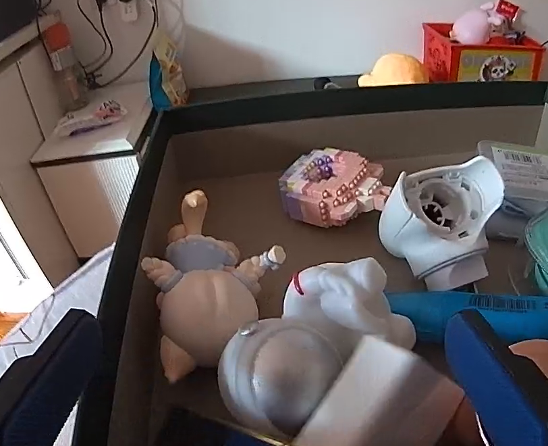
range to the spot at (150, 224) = 0.185 meters
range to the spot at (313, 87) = 1.109 meters
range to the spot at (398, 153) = 0.272 meters
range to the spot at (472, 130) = 0.265 meters
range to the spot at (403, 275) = 0.198 meters
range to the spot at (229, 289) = 0.156 meters
